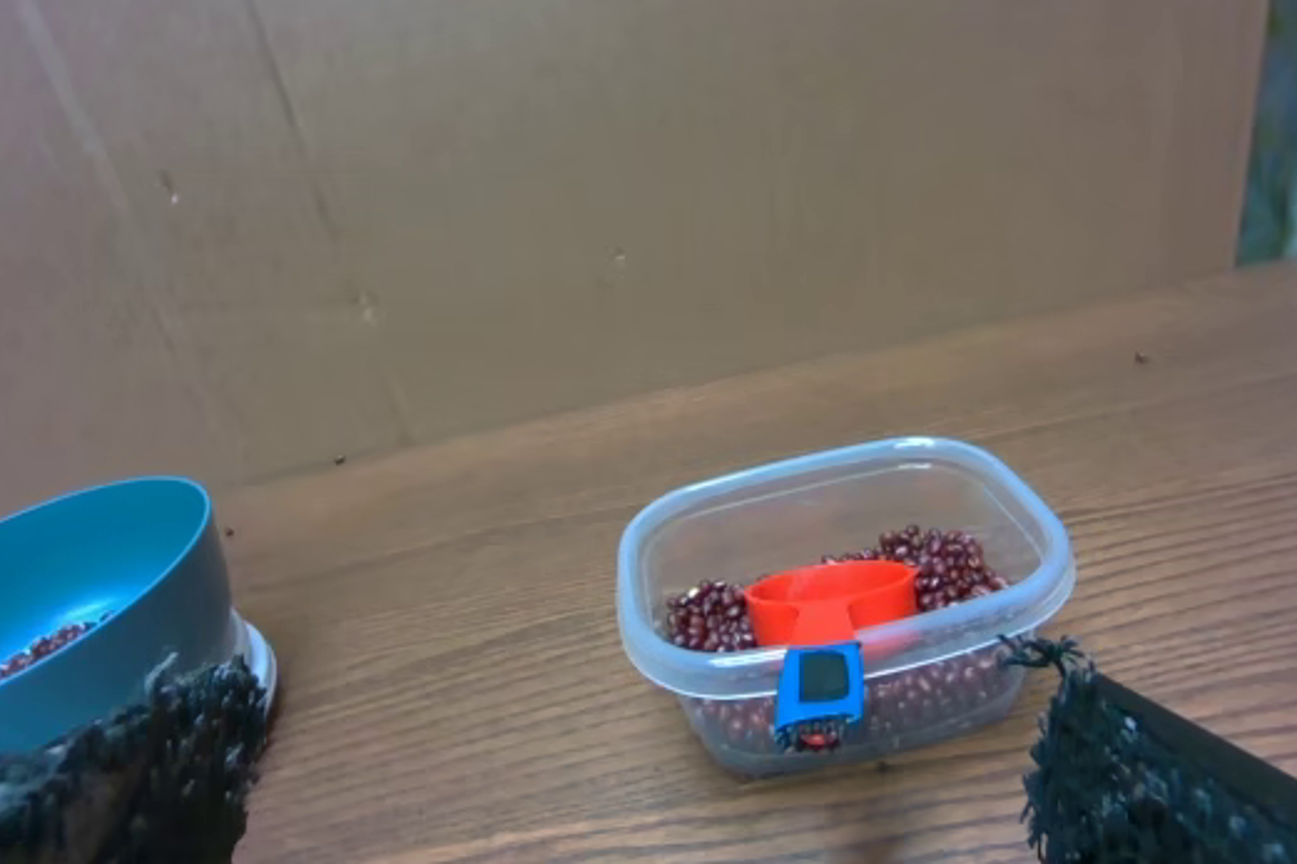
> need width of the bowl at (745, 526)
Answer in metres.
0.151
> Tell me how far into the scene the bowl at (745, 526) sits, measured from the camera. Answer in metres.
0.354
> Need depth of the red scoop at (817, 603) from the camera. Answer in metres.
0.277
